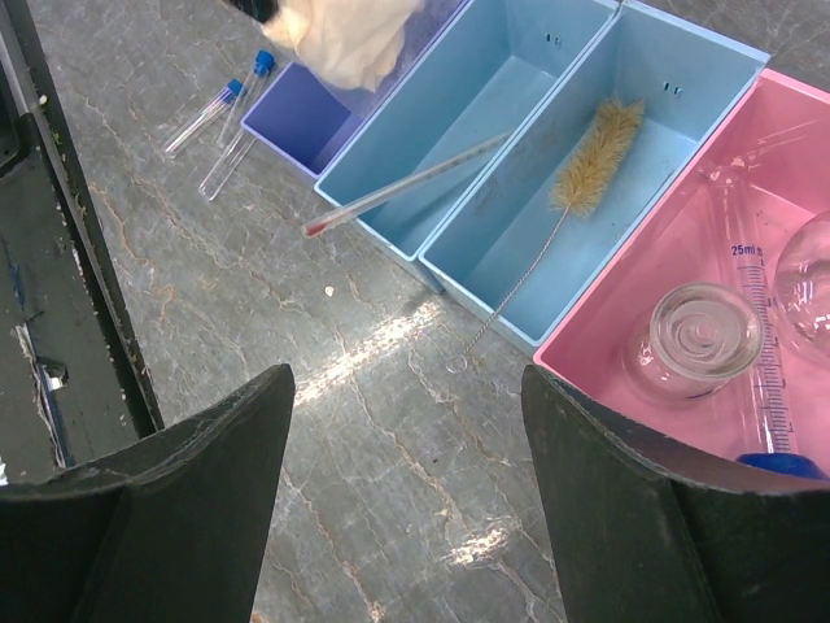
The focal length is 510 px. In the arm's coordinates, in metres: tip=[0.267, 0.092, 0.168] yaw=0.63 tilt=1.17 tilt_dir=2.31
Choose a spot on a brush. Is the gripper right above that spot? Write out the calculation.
Brush: pixel (584, 181)
Going straight down, the gripper lands at: (476, 422)
Error right in the image: about 0.068 m
Error up in the image: about 0.117 m
Image right, in the arm's axes = (cos(yaw), sin(yaw)) = (cos(0.63), sin(0.63)) = (0.808, 0.589)
Image up, in the arm's axes = (-sin(yaw), cos(yaw)) = (-0.589, 0.808)
Move = error right * image right + error up * image up = 0.068 * (0.808, 0.589) + 0.117 * (-0.589, 0.808) = (-0.014, 0.135) m
Goal = tip + move = (0.267, 0.092) + (-0.014, 0.135) = (0.253, 0.227) m
Length of the move = sqrt((-0.014)^2 + 0.135^2) = 0.136 m
Lined up (within 0.02 m)? 0.136 >= 0.02, so no
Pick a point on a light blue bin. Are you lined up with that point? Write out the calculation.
Light blue bin: pixel (690, 74)
Going straight down, the gripper lands at: (476, 422)
Error right in the image: about 0.126 m
Error up in the image: about 0.166 m
Image right, in the arm's axes = (cos(yaw), sin(yaw)) = (cos(0.63), sin(0.63)) = (0.808, 0.589)
Image up, in the arm's axes = (-sin(yaw), cos(yaw)) = (-0.589, 0.808)
Move = error right * image right + error up * image up = 0.126 * (0.808, 0.589) + 0.166 * (-0.589, 0.808) = (0.004, 0.208) m
Goal = tip + move = (0.267, 0.092) + (0.004, 0.208) = (0.271, 0.300) m
Length of the move = sqrt(0.004^2 + 0.208^2) = 0.208 m
Lined up (within 0.02 m)? 0.208 >= 0.02, so no
